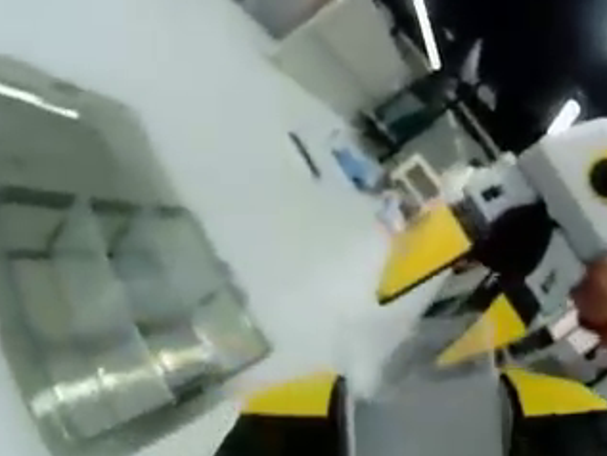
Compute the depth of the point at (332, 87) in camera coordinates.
about 1.50 m
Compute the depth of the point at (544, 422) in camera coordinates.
about 0.07 m
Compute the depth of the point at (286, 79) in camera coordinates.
about 1.24 m
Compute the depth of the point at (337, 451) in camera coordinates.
about 0.08 m
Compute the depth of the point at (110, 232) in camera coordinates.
about 0.24 m
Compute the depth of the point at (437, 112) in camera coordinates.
about 2.13 m
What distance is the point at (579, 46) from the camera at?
about 2.89 m
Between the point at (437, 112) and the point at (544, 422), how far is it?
about 2.28 m
